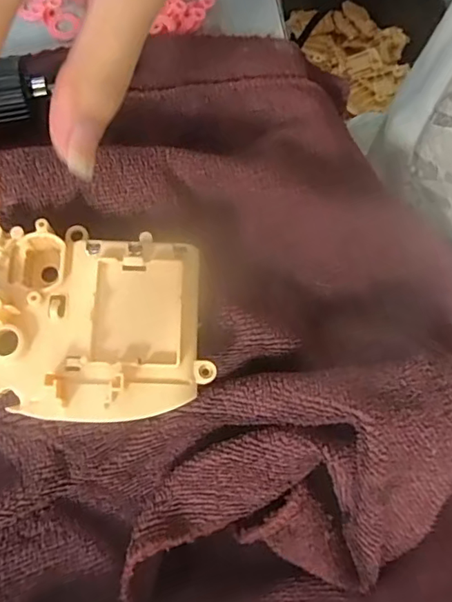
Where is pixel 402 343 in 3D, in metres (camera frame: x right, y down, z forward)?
(0.075, 0.018, 0.233)

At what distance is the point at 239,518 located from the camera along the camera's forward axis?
219 millimetres

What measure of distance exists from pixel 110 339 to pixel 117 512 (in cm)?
9.1

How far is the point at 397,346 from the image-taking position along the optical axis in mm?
231

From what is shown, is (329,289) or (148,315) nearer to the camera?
(148,315)

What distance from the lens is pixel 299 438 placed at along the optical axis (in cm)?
20.3

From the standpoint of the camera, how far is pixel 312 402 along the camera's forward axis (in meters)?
0.196

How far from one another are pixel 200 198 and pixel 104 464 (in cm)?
11.8

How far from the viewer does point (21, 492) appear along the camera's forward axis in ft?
0.646

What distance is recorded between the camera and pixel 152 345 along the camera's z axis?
0.189 m

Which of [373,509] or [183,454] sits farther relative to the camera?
[183,454]

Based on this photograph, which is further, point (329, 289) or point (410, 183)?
point (410, 183)

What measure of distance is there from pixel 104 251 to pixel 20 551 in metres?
0.130

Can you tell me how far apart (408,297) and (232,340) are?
3.84 inches

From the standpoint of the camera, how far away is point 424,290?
0.259m

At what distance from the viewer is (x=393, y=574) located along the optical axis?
0.765 feet

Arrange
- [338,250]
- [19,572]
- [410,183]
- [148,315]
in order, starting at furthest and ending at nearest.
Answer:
[410,183] → [338,250] → [19,572] → [148,315]

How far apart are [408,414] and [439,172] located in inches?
5.79

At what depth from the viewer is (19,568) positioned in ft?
0.706

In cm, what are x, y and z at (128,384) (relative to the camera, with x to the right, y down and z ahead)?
(-3.4, 2.9, 18.4)

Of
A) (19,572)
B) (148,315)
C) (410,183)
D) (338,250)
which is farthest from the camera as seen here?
(410,183)

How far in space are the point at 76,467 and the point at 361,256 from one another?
0.159 meters

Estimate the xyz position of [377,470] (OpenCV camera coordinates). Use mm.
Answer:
(53, 60, 194)
